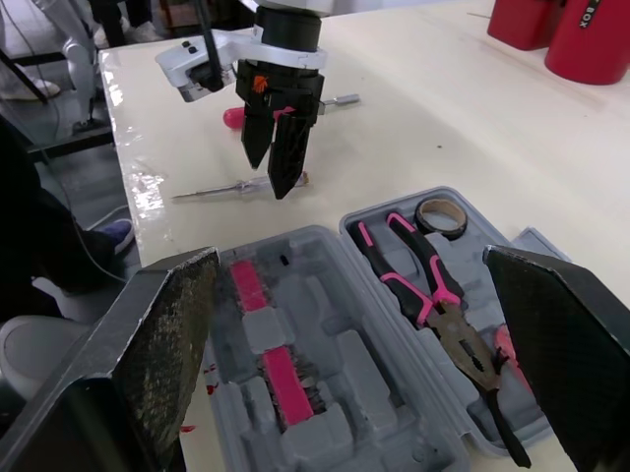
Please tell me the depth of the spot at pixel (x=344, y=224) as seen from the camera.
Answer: 30.8 cm
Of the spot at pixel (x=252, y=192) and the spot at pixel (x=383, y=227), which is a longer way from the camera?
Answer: the spot at pixel (x=252, y=192)
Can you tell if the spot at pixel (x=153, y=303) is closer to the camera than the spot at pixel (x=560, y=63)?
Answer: yes
